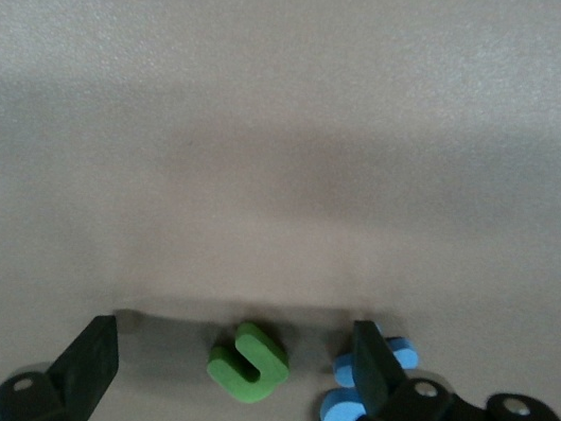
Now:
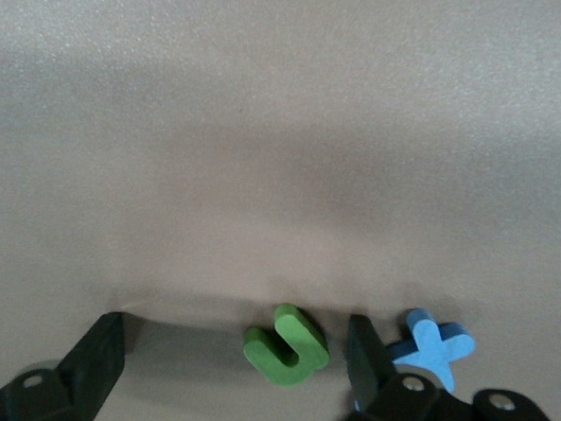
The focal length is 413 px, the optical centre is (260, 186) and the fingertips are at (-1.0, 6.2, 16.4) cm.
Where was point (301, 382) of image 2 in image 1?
[265, 396]
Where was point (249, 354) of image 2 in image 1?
[212, 372]
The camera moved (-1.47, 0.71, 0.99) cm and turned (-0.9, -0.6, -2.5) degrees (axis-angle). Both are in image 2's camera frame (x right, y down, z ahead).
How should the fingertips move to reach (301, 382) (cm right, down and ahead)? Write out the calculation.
In image 1: (265, 396)
Lens distortion: small
Corrected for the turn = (265, 396) rotated by (0.9, 0.6, 2.5) degrees = (260, 388)
Parallax in x = 260 − 301 = -41 px
Pixels from centre = 260 − 260 = 0 px
Depth = (focal length × move right − pixels from centre × move ahead) / parallax = (413 × (-1.47) − 0 × 0.99) / (-41) = (-607.11 − 0) / (-41) = -607.11 / (-41) = 14.8 cm
Right of the camera = (x − centre x) × depth / focal length = (301 − 260) × 14.8 / 413 = 1.5 cm
Down from the camera = (y − centre y) × depth / focal length = (382 − 186) × 14.8 / 413 = 7.0 cm
From the fingertips = (right, down, depth) − fingertips = (1.5, 7.0, 14.8) − (-1.0, 6.2, 16.4) = (2.5, 0.8, -1.6) cm
Between the fingers? maybe
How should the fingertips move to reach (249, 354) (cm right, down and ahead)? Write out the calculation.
In image 1: (212, 372)
Lens distortion: small
Corrected for the turn = (212, 372) rotated by (0.9, 0.6, 2.5) degrees = (209, 362)
Parallax in x = 209 − 249 = -40 px
Pixels from centre = 209 − 260 = -51 px
Depth = (focal length × move right − pixels from centre × move ahead) / parallax = (413 × (-1.47) − (-51) × 0.99) / (-40) = (-607.11 − (-50.49)) / (-40) = -556.62 / (-40) = 13.9 cm
Right of the camera = (x − centre x) × depth / focal length = (249 − 260) × 13.9 / 413 = -0.4 cm
Down from the camera = (y − centre y) × depth / focal length = (354 − 186) × 13.9 / 413 = 5.7 cm
From the fingertips = (right, down, depth) − fingertips = (-0.4, 5.7, 13.9) − (-1.0, 6.2, 16.4) = (0.6, -0.5, -2.5) cm
Between the fingers? yes
